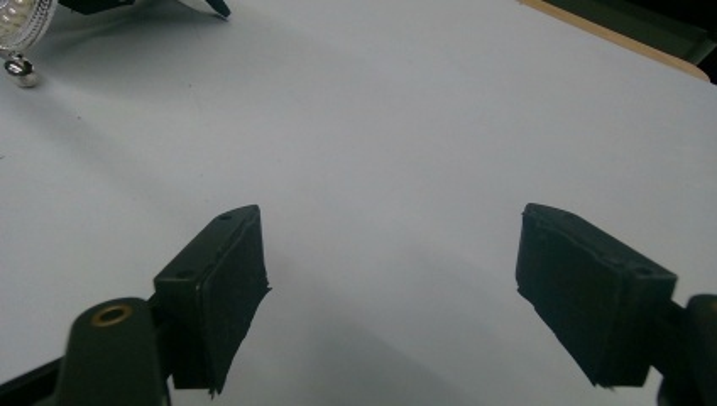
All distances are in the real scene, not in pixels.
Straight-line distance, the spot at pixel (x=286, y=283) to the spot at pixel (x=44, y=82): 15.2 cm.
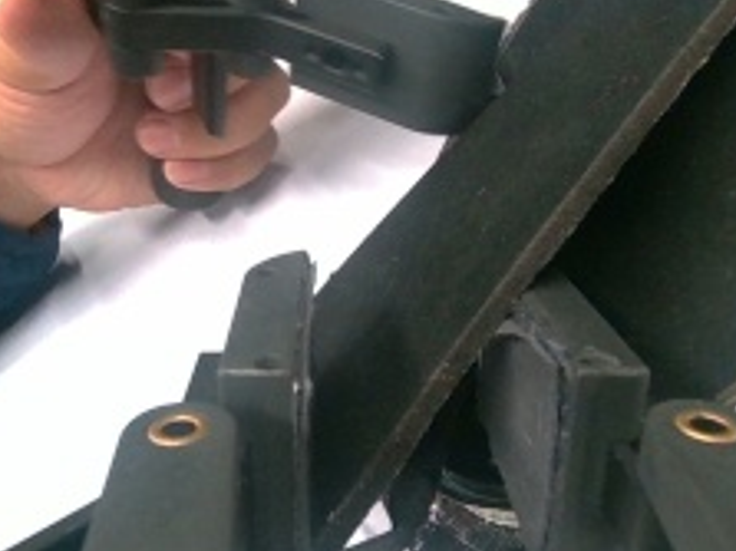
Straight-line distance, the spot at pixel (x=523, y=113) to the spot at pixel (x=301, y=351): 5.0 cm.
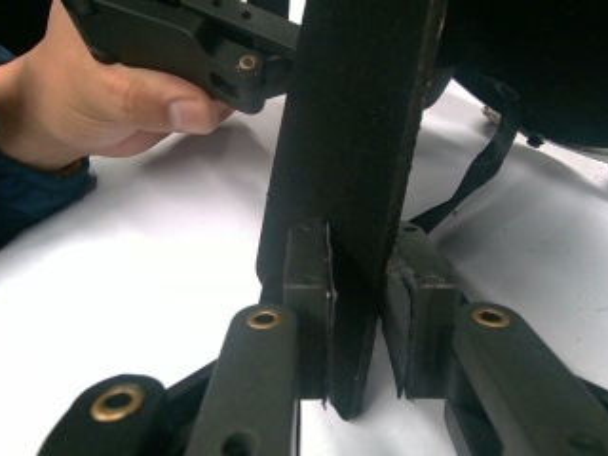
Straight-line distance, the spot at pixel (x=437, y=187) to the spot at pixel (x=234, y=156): 11.1 cm.
